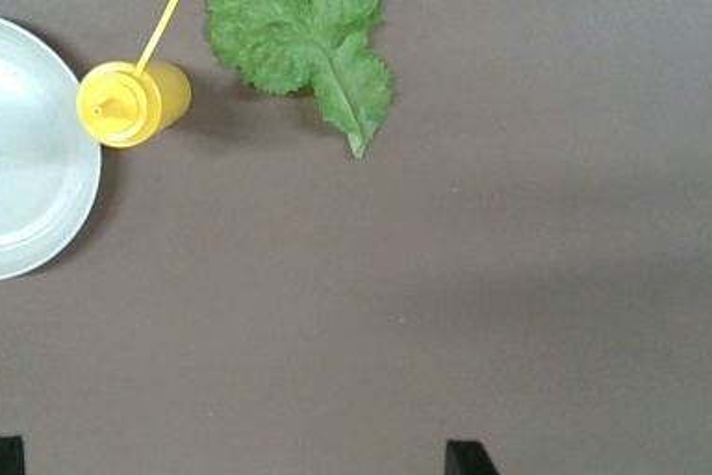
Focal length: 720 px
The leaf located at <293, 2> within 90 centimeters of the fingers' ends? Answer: Yes.
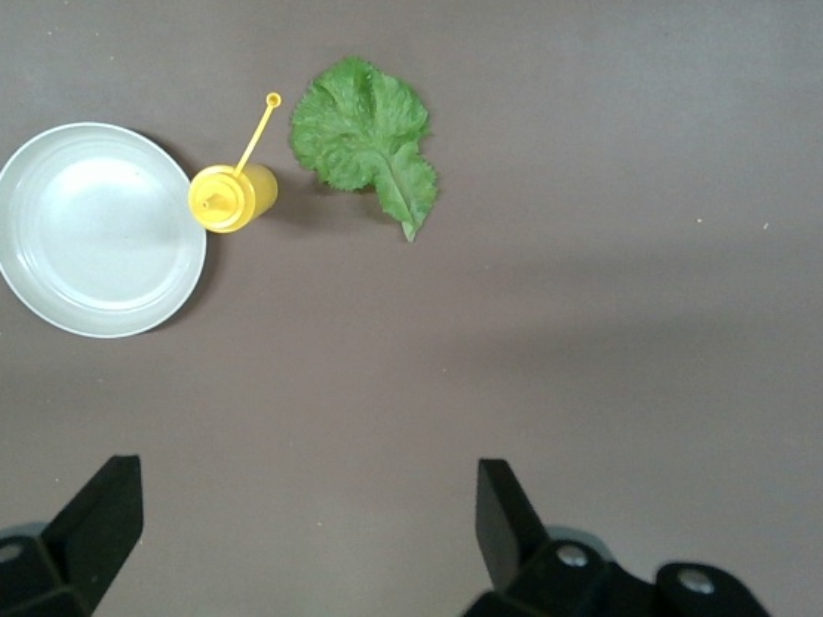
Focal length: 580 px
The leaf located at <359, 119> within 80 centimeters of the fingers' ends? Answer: Yes.
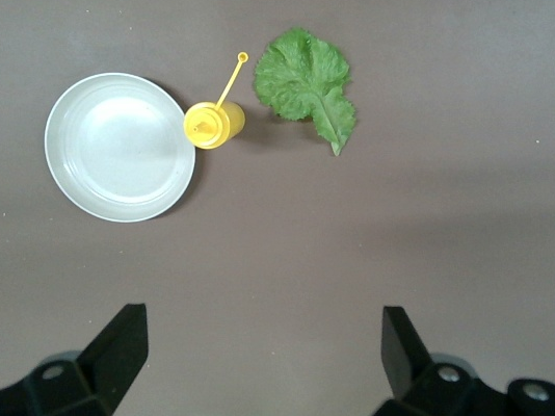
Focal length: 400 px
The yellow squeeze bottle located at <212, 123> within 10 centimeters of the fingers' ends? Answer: No.
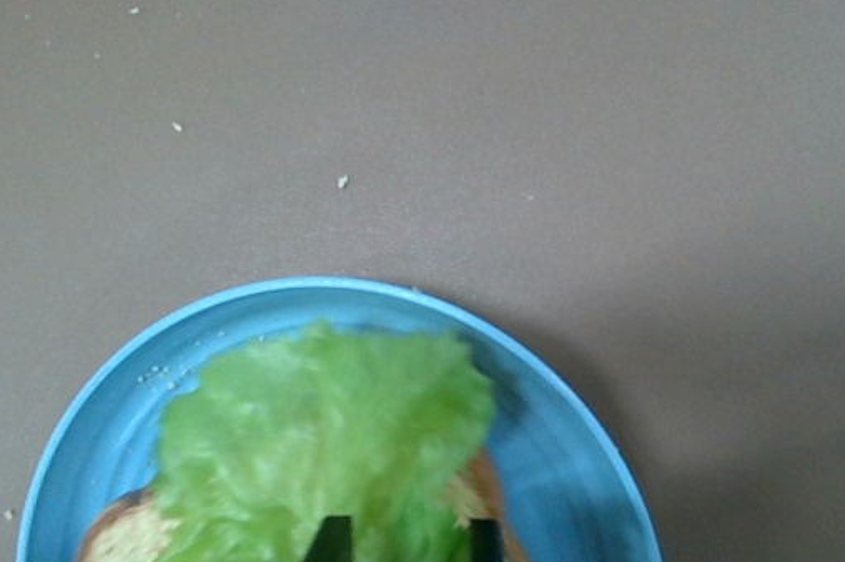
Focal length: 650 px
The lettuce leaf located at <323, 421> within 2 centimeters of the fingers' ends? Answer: No.
